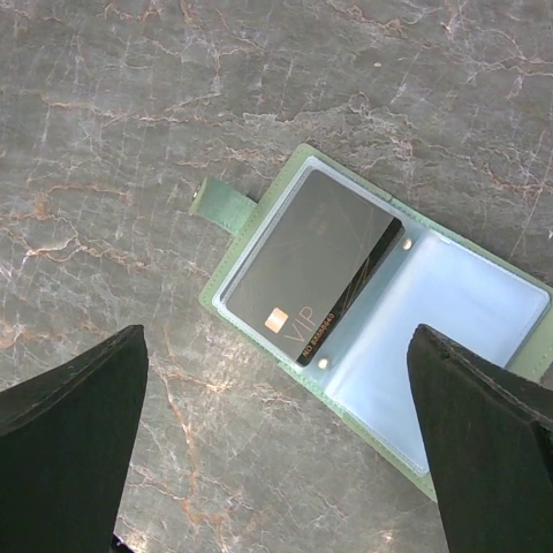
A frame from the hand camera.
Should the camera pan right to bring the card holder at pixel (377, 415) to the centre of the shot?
Yes

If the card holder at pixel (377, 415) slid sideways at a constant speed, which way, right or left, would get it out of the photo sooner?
Right

